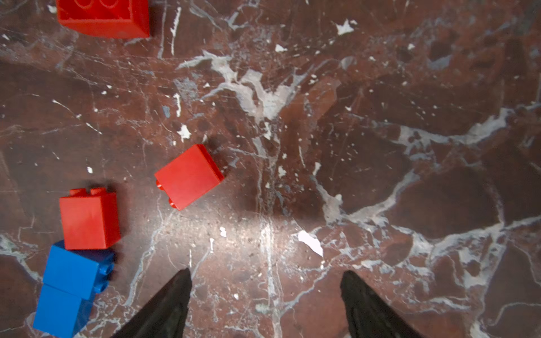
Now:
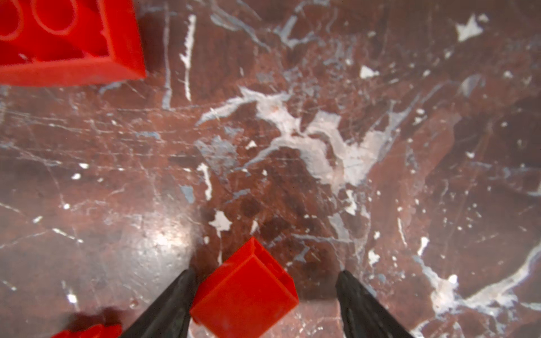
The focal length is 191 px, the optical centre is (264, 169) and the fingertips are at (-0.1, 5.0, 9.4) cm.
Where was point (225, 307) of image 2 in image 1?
[176, 177]
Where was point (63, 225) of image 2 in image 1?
[92, 121]
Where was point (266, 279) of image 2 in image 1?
[202, 162]
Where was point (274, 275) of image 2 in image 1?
[207, 161]
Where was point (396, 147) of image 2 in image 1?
[297, 97]
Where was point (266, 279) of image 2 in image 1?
[201, 162]
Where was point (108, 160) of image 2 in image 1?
[123, 85]
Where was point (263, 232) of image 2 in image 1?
[210, 143]
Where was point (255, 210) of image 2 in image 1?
[205, 127]
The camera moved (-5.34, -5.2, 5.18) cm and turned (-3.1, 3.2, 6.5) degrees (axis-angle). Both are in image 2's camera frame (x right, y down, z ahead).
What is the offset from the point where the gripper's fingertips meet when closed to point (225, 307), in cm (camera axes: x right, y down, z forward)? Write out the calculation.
In image 1: (176, 177)
Lens distortion: small
Without the rotation = (176, 177) rotated by (3.1, -3.2, -6.5) degrees = (164, 178)
Disparity in y = 178 − 307 = -129 px
Pixels from centre = 178 − 169 = 9 px
Depth = (focal length × move down − pixels from centre × move ahead) ÷ disparity = (191 × (-5.2) − 9 × 5.18) ÷ (-129) = (-993.2 − 46.62) ÷ (-129) = -1039.82 ÷ (-129) = 8.1 cm
Right of the camera ≈ -1.6 cm
Down from the camera ≈ 5.5 cm
From the fingertips = (right, down, depth) − fingertips = (-1.6, 5.5, 8.1) − (-0.1, 5.0, 9.4) = (-1.5, 0.5, -1.3) cm
Would the fingertips close on that exact spot? yes
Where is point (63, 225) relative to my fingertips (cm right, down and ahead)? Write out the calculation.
In image 1: (92, 121)
Lens distortion: small, but non-square pixels can throw off triangulation
Depth by eye ≈ 8.9 cm
Right of the camera ≈ -9.4 cm
Down from the camera ≈ 2.4 cm
From the fingertips = (right, down, depth) − fingertips = (-9.4, 2.4, 8.9) − (-0.1, 5.0, 9.4) = (-9.3, -2.6, -0.5) cm
Would the fingertips close on that exact spot? no
